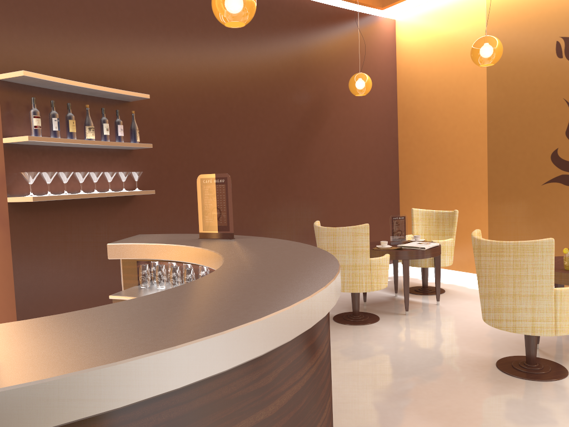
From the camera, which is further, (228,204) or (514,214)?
(514,214)

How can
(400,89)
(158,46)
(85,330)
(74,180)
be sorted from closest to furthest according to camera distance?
(85,330) → (74,180) → (158,46) → (400,89)

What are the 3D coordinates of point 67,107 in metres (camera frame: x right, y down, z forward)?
(-1.71, -0.84, 3.88)

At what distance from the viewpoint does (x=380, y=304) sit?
5613 mm

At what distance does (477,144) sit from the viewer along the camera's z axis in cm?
645

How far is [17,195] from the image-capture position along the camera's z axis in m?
3.61

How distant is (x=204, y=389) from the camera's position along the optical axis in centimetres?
122

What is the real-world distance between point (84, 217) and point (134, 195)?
1.95 feet

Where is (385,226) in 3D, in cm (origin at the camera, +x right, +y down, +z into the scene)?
(154, 20, 749)

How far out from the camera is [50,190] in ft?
12.7

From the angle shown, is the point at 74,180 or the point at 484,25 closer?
the point at 74,180

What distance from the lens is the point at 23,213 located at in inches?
144

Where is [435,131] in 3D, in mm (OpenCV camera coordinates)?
(2144, -1161, 6977)

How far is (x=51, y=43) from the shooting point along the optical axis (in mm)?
3896

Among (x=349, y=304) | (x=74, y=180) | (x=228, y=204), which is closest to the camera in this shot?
(x=228, y=204)

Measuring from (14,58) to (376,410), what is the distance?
138 inches

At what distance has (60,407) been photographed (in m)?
0.96

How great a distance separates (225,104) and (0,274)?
9.70 feet

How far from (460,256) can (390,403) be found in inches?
160

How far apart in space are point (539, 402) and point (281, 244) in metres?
1.95

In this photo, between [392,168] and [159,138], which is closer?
[159,138]

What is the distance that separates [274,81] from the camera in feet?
20.1

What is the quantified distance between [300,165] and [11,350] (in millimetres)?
5482
